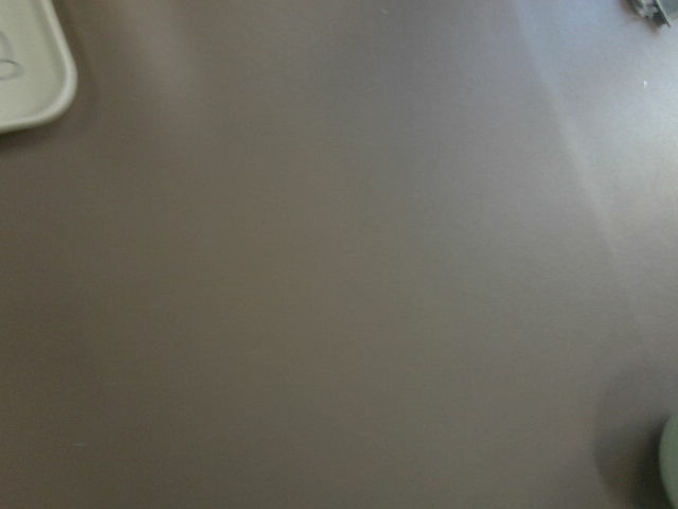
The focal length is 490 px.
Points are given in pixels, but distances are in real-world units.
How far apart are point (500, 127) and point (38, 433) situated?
0.39 metres

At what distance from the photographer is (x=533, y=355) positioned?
14.87 inches

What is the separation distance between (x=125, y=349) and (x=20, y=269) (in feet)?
0.24

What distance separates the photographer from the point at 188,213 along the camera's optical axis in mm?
317

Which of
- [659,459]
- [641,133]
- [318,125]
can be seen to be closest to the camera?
[318,125]

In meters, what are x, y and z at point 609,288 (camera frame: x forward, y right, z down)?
(0.414, 0.227, 0.027)

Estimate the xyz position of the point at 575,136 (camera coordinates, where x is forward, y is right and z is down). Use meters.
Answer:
(0.436, 0.209, -0.107)

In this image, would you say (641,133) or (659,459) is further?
(641,133)

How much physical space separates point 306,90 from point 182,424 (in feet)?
0.79

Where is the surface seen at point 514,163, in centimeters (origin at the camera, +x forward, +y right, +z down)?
(40.8, 14.5, -7.8)

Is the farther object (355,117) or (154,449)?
(355,117)

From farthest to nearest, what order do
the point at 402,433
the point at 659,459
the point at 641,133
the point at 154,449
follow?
the point at 641,133
the point at 659,459
the point at 402,433
the point at 154,449

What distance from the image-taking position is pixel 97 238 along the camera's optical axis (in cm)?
29.8

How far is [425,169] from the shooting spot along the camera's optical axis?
14.97 inches

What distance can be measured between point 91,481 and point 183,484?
49 mm

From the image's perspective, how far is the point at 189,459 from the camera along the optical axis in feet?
0.95

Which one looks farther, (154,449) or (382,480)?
(382,480)

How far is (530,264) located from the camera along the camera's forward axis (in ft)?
1.29

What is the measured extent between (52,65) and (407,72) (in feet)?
0.82

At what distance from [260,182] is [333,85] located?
0.10 metres

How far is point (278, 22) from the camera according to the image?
14.39 inches

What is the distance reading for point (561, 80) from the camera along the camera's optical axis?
0.45 meters

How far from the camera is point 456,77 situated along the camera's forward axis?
407 millimetres
